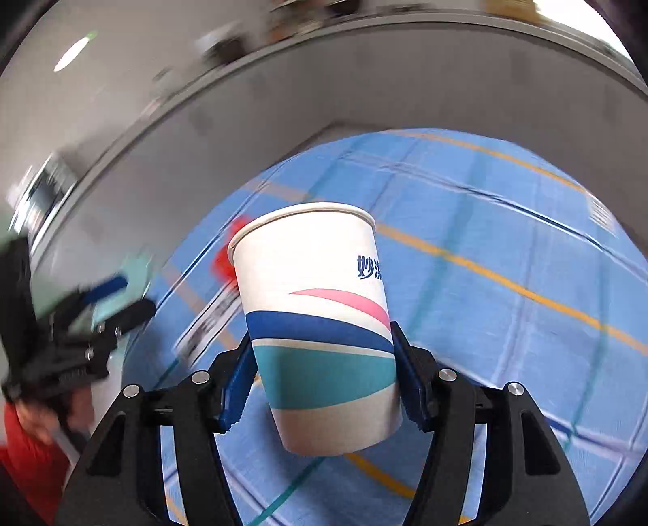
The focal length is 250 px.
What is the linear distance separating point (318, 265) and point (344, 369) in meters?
0.036

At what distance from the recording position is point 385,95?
1161mm

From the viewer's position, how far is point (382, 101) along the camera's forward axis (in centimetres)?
121.3

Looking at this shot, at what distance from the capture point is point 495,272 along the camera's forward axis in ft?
0.515

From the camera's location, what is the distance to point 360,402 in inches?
3.03

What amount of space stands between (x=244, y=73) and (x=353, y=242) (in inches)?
57.48

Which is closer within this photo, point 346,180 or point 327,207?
point 327,207

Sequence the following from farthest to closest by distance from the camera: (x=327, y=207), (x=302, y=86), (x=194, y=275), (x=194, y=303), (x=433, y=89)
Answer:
(x=302, y=86)
(x=433, y=89)
(x=194, y=275)
(x=194, y=303)
(x=327, y=207)

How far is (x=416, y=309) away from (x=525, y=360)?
0.091 metres

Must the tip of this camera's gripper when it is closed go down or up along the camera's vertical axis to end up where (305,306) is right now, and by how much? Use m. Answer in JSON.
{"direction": "up", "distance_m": 0.023}

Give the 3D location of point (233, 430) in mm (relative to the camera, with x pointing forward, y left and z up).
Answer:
(151, 66, -124)

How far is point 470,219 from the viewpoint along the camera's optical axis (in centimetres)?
18.8

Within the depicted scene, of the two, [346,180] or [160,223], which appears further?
[160,223]

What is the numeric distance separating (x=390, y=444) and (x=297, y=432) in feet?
0.259

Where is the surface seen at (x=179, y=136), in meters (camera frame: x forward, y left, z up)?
(0.988, 0.713, 0.654)

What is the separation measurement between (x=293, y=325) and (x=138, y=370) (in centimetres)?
24.2

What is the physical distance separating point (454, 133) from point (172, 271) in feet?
1.308

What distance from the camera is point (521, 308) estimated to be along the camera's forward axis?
0.442 ft

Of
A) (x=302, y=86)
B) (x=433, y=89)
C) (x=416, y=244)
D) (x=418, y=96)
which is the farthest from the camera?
(x=302, y=86)

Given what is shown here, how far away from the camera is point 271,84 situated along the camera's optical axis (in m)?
1.158

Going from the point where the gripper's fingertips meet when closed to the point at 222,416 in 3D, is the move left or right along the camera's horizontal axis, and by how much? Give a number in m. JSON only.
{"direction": "left", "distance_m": 0.031}

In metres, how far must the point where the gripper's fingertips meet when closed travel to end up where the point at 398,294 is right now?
0.076

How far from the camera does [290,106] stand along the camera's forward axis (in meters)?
1.321

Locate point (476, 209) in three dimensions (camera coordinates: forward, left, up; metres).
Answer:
(0.191, -0.141, 0.051)

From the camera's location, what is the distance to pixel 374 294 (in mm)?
93

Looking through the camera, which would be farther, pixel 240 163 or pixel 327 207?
pixel 240 163

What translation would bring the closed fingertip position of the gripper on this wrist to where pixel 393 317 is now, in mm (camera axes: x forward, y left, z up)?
(40, -51, 0)
